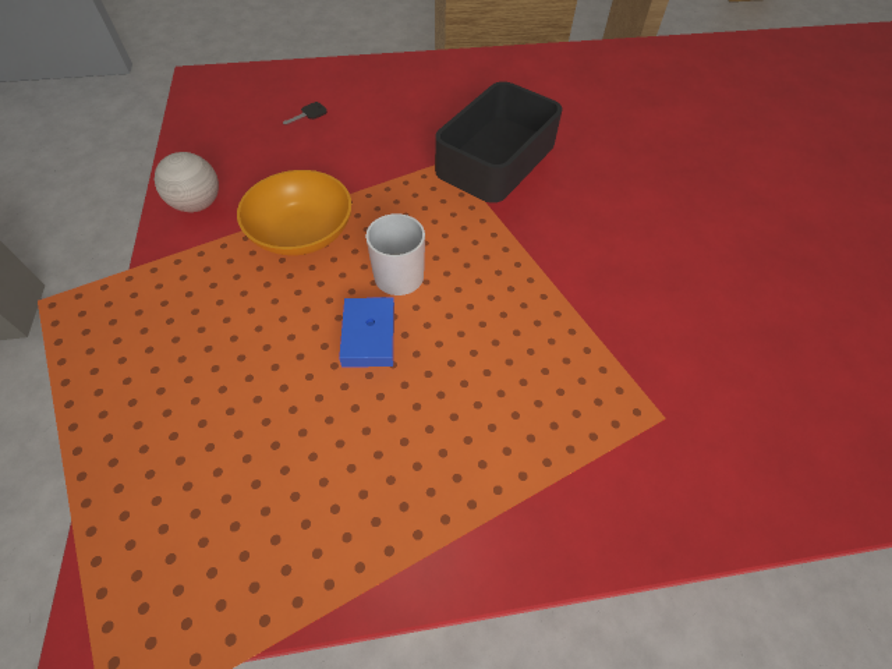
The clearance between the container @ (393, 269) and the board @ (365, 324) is 0.014 m.
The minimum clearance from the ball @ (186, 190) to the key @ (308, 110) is 0.134 m.
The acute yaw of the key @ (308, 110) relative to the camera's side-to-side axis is 40°.
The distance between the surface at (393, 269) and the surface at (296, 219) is 0.157 m.
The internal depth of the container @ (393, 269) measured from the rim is 0.051 m.
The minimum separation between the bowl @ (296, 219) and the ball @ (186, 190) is 0.040 m.
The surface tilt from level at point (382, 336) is 0°.
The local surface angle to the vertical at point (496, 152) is 90°.
